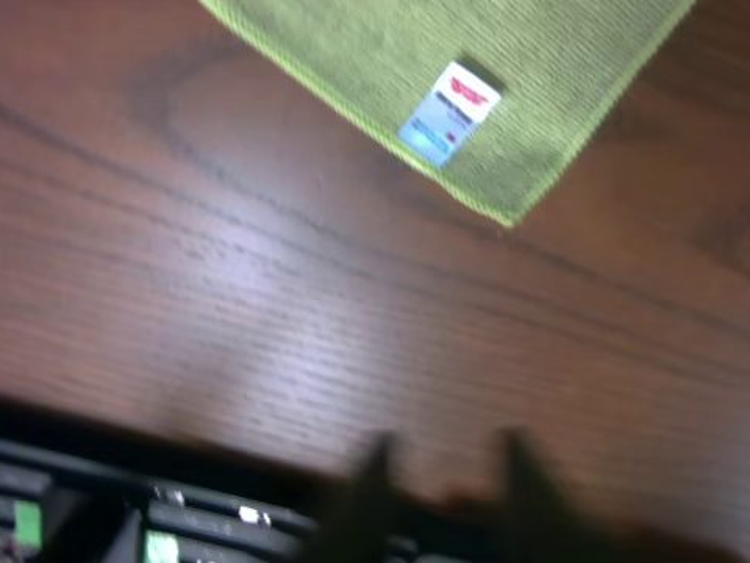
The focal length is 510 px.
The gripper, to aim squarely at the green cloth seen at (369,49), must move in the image up.
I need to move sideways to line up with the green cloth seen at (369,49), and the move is 2.8 centimeters left.
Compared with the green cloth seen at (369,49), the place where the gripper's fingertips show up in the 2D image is lower.
